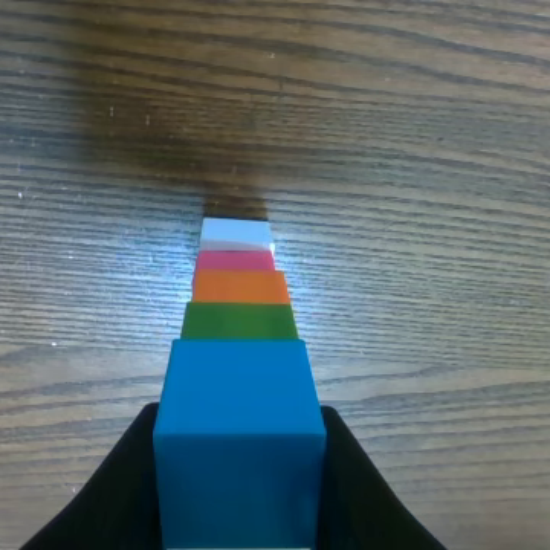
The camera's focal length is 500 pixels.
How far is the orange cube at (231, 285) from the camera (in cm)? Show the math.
Real size ≈ 2.4 cm
Edges: (193, 285), (286, 287)
Size in pixels = sqrt((286 - 193)^2 + (287 - 285)^2) = 93 px
Distance from the camera = focal length * real size / size in pixels = 500 * 2.4 / 93 = 12.9 cm
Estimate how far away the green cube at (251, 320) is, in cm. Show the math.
Real size ≈ 2.4 cm
Edges: (184, 320), (294, 320)
Size in pixels = 294 - 184 = 110 px
Distance from the camera = focal length * real size / size in pixels = 500 * 2.4 / 110 = 10.9 cm
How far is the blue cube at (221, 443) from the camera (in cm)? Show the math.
Real size ≈ 2.6 cm
Edges: (155, 443), (324, 443)
Size in pixels = 324 - 155 = 169 px
Distance from the camera = focal length * real size / size in pixels = 500 * 2.6 / 169 = 7.7 cm
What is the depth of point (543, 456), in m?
0.246
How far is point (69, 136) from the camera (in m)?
0.183
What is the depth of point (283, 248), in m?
0.201
